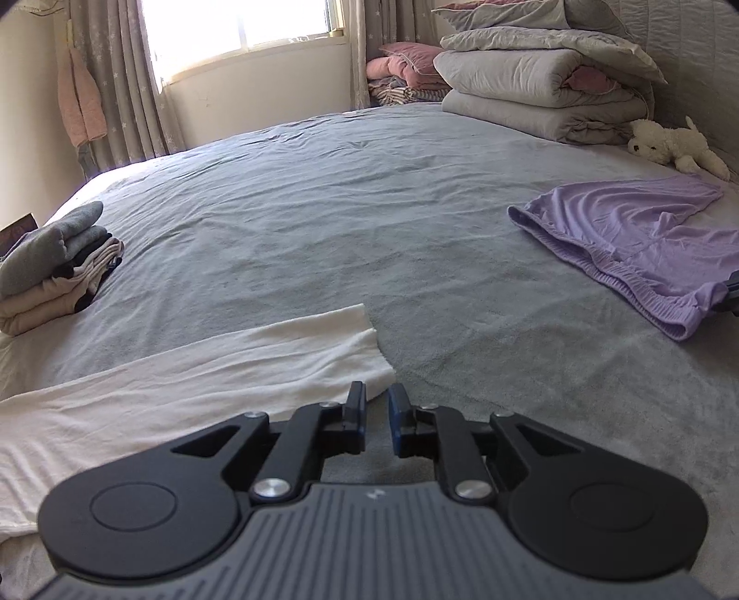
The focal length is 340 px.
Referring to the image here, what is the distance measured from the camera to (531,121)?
71.1 cm

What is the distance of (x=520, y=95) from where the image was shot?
0.708 meters

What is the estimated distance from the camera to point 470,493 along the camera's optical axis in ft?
0.175

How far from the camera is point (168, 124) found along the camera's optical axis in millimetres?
1733

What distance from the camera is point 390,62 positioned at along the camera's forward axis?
1.650 meters

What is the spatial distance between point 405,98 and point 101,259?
5.881 ft

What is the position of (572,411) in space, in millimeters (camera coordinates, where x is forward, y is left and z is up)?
(160, -110, -57)

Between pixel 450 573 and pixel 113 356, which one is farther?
pixel 113 356

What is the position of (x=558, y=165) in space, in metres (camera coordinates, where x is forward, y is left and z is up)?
(0.513, -0.333, 0.255)

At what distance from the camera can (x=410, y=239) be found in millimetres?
327

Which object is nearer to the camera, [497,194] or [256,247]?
[256,247]

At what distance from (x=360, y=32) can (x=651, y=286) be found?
2.341 metres

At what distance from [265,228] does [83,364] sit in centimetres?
25.2

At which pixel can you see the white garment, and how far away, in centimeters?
(185,397), 19.3 centimeters

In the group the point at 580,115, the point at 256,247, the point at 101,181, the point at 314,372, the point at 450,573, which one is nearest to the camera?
the point at 450,573

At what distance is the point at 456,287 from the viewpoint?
25.8 centimetres

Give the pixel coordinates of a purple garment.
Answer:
[647,240]

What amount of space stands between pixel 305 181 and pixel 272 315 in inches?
13.32

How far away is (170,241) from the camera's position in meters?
0.400
